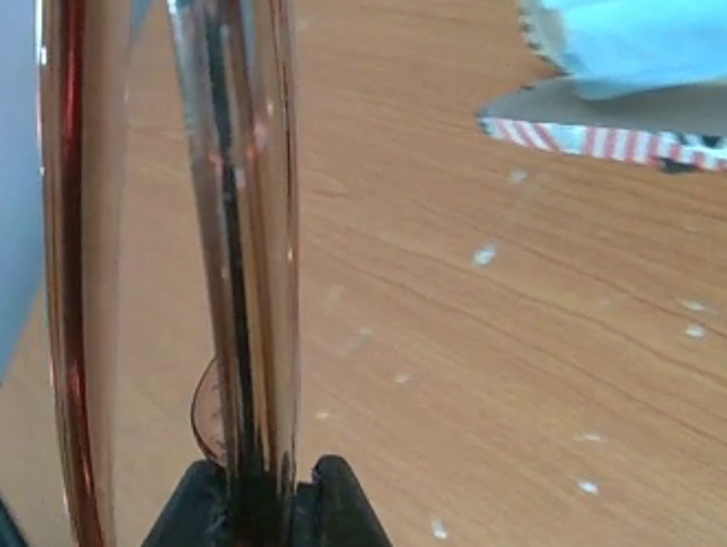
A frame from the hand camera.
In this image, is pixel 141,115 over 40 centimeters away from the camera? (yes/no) yes
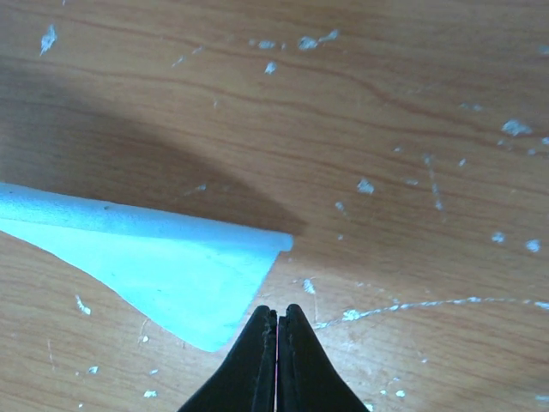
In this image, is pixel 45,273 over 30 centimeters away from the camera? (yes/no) no
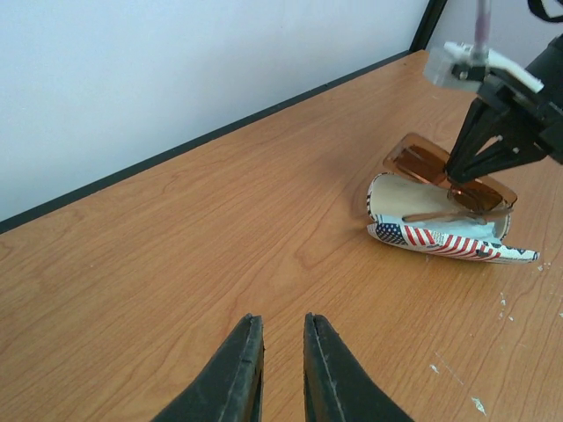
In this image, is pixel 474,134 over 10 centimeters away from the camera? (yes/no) yes
